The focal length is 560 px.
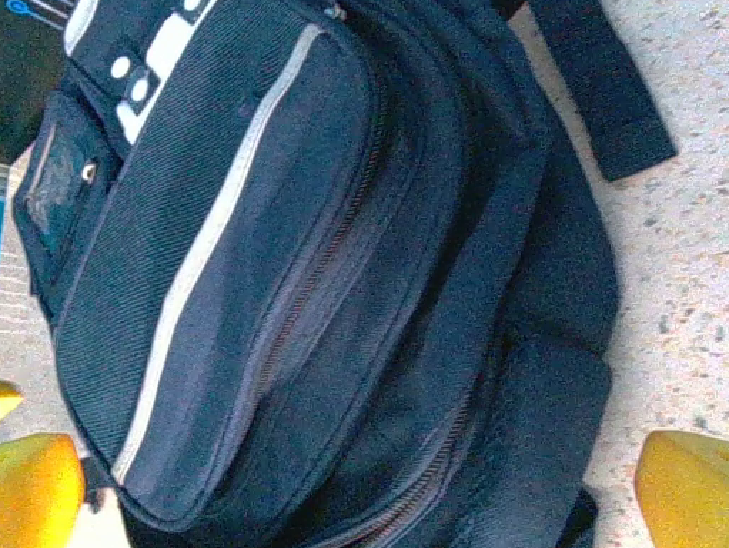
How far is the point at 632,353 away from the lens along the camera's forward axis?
0.194 meters

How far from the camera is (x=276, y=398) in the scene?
0.202 meters

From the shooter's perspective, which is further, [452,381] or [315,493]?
[315,493]

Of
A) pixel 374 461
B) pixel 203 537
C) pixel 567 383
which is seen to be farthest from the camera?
pixel 203 537

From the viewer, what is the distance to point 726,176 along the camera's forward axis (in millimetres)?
184

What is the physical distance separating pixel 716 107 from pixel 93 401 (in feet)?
0.876

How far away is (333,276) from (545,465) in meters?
0.086

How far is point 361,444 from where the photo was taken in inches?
7.47

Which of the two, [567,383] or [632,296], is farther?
[632,296]

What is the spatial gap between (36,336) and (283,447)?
0.468 metres

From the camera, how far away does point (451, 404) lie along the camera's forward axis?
0.553 ft

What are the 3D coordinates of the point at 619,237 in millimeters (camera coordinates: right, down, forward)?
(92, -13, 203)

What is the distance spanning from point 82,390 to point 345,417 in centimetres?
13.3

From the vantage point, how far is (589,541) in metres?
0.187

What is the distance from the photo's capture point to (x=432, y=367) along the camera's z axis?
173 mm

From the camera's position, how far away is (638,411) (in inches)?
7.46

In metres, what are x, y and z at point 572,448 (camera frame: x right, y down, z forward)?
(0.059, 0.050, 0.162)
